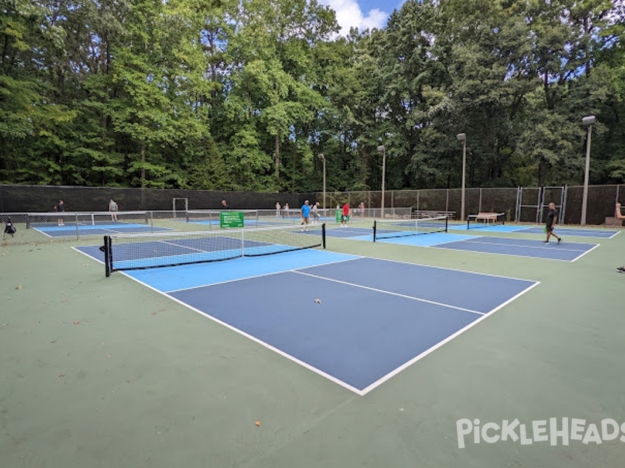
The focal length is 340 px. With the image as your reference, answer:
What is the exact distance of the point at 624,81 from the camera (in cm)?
2796

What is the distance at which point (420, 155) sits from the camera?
36.8 m

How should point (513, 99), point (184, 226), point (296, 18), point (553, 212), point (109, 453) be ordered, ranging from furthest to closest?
point (296, 18) → point (513, 99) → point (184, 226) → point (553, 212) → point (109, 453)

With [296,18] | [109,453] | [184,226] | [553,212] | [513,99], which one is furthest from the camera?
[296,18]

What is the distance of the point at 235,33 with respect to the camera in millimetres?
41021

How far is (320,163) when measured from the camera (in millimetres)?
48618

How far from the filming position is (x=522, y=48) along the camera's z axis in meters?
29.3

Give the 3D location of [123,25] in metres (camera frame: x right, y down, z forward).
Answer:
(-18.27, -20.23, 33.45)

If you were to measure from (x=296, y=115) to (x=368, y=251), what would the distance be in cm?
3458

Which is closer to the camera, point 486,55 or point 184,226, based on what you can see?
point 184,226

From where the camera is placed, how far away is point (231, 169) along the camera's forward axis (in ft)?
134

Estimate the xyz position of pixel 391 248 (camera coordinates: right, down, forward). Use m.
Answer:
(2.90, 0.55, 12.60)

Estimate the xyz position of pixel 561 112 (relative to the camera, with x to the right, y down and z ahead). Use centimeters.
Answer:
(2141, -1051, 2948)

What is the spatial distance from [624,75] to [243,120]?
3679 cm

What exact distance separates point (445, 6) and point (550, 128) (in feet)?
62.2

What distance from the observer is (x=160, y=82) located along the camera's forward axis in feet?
115

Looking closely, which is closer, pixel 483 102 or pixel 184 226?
pixel 184 226

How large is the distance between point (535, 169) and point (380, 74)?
2163cm

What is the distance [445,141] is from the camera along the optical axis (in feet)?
113

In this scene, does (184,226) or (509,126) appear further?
(509,126)

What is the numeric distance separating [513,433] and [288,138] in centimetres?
4576

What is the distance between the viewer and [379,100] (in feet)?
135

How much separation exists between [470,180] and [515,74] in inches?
496
